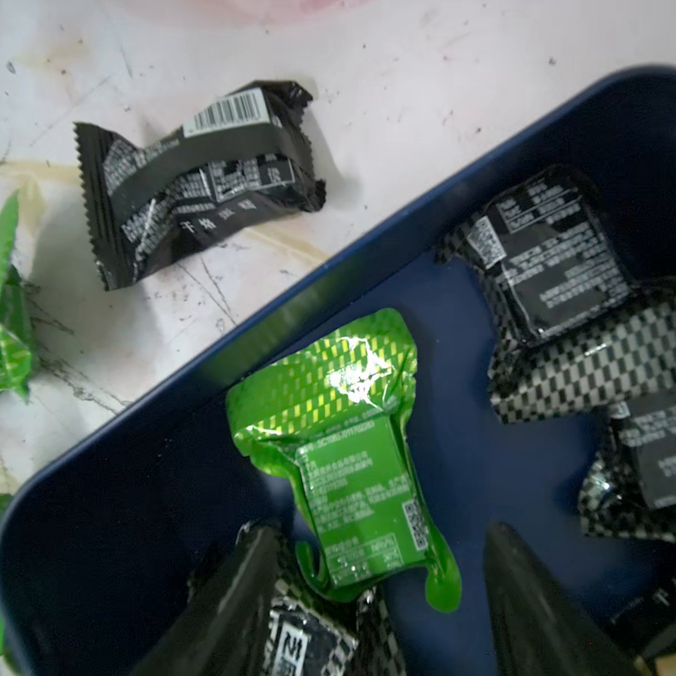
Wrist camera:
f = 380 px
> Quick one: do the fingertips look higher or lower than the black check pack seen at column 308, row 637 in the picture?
higher
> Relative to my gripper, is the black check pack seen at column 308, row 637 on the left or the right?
left
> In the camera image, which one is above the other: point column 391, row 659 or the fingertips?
the fingertips
